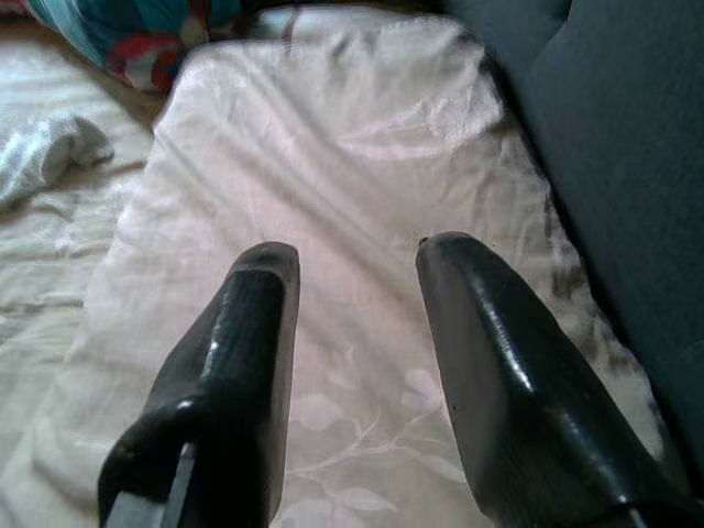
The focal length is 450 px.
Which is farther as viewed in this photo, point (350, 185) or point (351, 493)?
point (350, 185)

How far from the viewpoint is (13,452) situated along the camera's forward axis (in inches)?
8.52

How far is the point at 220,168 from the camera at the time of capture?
0.324m

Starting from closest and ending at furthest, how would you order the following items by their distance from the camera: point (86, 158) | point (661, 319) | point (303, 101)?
point (661, 319) < point (303, 101) < point (86, 158)

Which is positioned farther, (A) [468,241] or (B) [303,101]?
(B) [303,101]

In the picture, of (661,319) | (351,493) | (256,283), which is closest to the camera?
(256,283)

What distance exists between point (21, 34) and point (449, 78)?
78.0 cm

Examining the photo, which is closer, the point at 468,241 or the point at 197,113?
the point at 468,241

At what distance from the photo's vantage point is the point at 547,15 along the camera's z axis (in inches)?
12.64

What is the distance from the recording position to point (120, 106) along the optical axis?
1.918 feet

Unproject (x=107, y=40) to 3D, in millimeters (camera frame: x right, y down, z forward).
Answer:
(-304, -272, 537)

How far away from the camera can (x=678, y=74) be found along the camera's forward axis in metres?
0.198

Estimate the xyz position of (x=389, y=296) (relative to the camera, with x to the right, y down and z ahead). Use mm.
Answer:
(20, 20, 238)

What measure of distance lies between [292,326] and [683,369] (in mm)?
236

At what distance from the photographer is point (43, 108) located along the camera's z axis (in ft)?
1.987

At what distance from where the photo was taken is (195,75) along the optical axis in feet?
1.387

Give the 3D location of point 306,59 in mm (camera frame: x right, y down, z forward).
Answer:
(-43, -186, 407)

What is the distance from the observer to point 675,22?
19.7cm

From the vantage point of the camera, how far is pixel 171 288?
0.262 m

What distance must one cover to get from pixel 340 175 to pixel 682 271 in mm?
202

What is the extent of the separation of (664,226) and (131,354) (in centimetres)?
28.9

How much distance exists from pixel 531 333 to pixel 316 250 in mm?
207

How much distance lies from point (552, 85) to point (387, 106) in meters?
0.121
